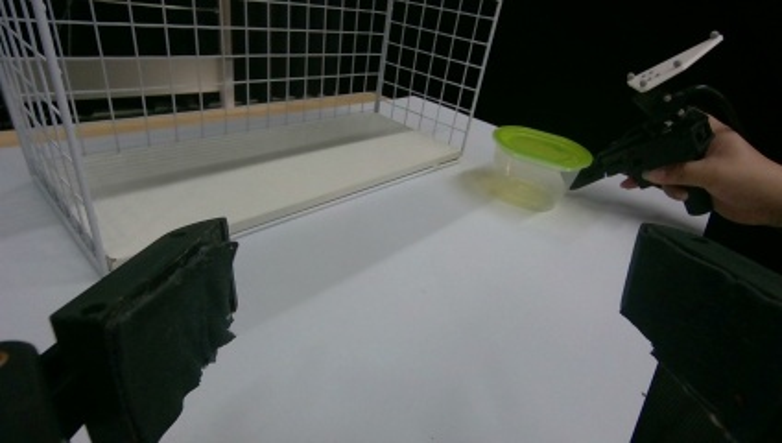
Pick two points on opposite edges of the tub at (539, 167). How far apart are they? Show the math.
Real size ≈ 8.7 cm
Edges: (494, 158), (573, 178)
Size in the image = √((573 − 494)² + (178 − 158)²) = 81 px
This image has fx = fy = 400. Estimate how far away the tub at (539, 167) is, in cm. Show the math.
Depth = focal length × real size ÷ size in the image = 400 × 8.7 ÷ 81 = 43.0 cm
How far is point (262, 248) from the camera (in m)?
0.297
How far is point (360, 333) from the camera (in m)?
0.242
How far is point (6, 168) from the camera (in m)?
0.330
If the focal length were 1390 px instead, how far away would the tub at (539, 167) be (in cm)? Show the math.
Depth = focal length × real size ÷ size in the image = 1390 × 8.7 ÷ 81 = 149.3 cm
